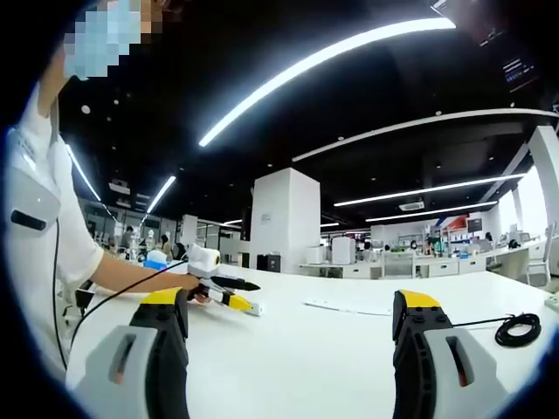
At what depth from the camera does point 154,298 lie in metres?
0.080

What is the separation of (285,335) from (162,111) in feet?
10.559

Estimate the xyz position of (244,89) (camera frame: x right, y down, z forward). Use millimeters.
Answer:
(-588, -1581, 1928)

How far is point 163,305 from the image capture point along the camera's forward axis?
0.251ft

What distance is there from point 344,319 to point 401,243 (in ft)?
19.423

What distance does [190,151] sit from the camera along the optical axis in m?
3.163

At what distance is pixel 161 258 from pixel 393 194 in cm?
528.0

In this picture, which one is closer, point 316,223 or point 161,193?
point 316,223

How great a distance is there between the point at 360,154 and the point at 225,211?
4071 mm

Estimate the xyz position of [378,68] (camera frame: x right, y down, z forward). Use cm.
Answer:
(101.5, -166.1, 144.8)

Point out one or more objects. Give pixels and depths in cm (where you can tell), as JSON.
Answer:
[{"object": "cable coil", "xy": [515, 330]}, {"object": "adapter", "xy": [254, 309]}, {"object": "white shirt", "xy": [46, 237]}, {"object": "strip", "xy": [349, 307], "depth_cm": 44.4}]

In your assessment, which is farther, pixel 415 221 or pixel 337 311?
pixel 415 221

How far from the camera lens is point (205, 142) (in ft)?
8.702

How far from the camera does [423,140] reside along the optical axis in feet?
7.969

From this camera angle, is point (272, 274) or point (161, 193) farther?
point (161, 193)

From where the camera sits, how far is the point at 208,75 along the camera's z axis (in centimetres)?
163.2

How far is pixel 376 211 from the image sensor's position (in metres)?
5.535

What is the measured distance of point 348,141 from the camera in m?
2.784
